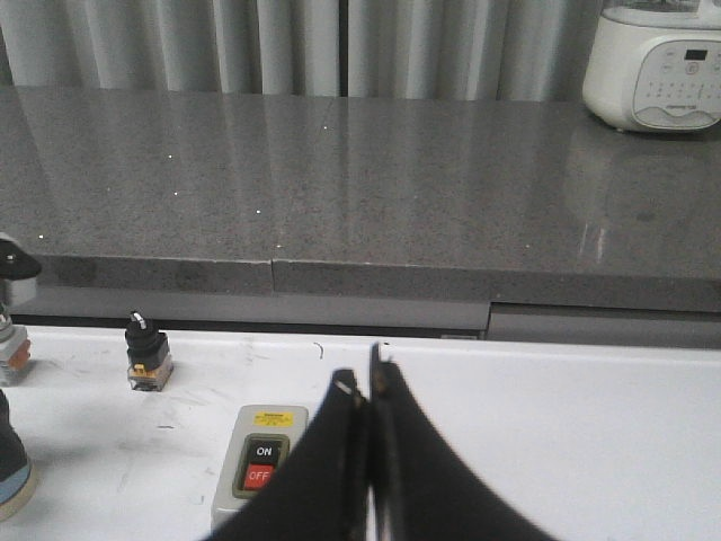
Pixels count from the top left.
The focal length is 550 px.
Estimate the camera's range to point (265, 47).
105.6cm.
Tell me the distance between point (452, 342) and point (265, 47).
72.8cm.
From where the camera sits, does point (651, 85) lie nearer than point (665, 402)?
No.
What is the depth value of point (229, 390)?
52.3cm.
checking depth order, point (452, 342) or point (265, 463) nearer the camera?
Point (265, 463).
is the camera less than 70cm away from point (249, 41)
No.
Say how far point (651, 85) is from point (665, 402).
52.2cm.
